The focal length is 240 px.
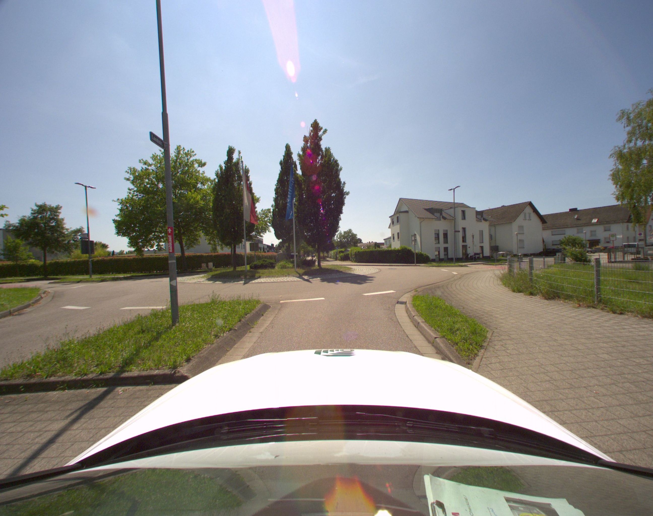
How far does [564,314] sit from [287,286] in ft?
31.3

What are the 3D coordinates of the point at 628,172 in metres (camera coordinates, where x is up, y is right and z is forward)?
(5.66, 20.43, 16.77)

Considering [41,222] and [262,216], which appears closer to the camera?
[41,222]

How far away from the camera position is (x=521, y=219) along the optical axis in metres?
48.1

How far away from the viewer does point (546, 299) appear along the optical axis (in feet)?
22.3

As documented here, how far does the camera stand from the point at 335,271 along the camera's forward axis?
17.7 meters

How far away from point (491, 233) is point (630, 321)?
46.4m

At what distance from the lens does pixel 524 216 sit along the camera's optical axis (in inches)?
1906

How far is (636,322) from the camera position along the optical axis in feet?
14.2

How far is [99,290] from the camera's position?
1303 cm

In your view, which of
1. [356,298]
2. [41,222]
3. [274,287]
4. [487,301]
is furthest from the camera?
[41,222]

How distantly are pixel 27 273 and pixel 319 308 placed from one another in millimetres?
48722

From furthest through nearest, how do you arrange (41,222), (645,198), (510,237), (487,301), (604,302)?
(510,237) > (41,222) > (645,198) > (487,301) > (604,302)

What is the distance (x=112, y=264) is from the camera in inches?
1370

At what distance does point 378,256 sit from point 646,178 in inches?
963

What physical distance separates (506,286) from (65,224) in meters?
40.3

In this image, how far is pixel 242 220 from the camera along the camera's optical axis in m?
19.0

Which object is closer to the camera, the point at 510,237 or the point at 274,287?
the point at 274,287

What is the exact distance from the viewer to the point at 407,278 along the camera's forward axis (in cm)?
1376

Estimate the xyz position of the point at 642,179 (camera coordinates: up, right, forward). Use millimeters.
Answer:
(4817, 19610, 15389)

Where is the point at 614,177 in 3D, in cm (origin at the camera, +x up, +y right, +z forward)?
(652, 2354, 2033)

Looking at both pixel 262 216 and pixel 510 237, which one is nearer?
pixel 262 216

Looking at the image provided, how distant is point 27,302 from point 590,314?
17.7 m
